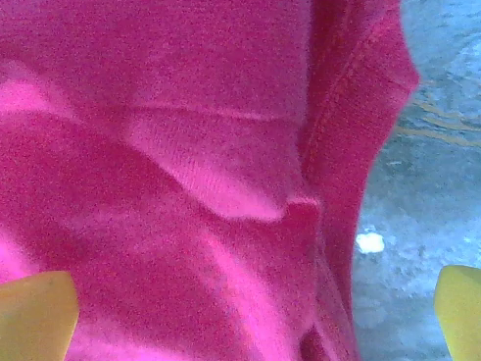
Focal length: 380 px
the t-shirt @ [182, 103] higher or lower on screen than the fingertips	higher
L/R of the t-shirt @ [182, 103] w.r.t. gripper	left
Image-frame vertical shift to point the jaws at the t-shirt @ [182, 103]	up
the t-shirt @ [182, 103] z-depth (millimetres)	79
